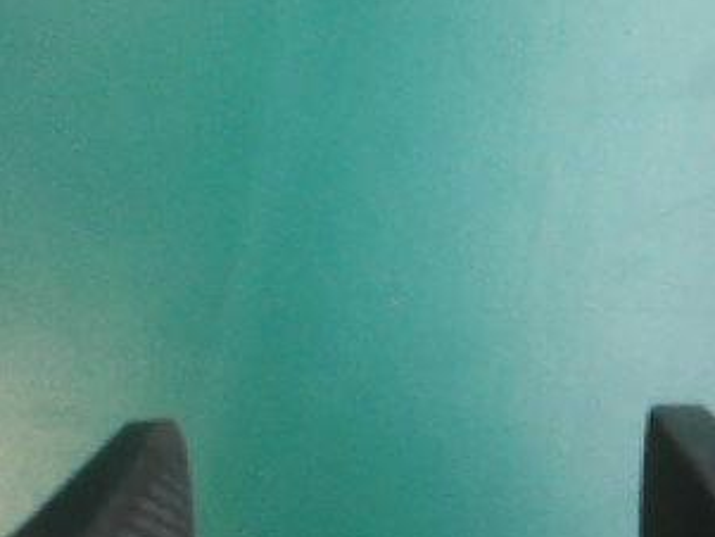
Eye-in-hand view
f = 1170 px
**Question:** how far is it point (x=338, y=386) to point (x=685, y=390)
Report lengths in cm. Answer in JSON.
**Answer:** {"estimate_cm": 7.9}

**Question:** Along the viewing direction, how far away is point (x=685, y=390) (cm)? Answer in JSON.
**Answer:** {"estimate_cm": 26.7}

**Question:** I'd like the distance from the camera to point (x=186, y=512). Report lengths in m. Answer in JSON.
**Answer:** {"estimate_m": 0.120}

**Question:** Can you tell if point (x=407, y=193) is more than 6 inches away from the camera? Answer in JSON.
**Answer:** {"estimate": true}

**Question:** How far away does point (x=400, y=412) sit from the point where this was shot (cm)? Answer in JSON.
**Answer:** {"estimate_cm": 27.0}

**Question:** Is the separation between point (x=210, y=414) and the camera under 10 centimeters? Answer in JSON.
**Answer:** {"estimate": false}

